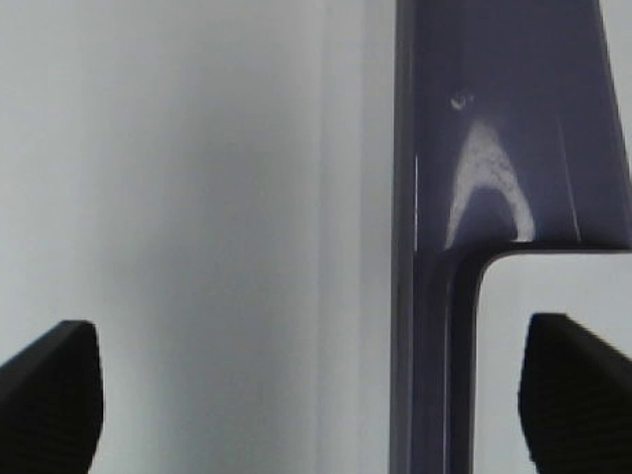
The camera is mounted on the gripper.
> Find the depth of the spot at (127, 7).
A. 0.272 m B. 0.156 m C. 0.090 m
A
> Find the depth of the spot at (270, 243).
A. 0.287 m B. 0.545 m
A
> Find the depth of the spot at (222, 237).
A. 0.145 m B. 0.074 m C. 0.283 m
C
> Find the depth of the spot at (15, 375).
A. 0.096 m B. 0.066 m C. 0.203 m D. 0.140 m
A
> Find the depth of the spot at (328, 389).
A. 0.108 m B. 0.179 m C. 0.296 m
C
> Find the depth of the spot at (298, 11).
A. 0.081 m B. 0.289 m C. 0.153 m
B
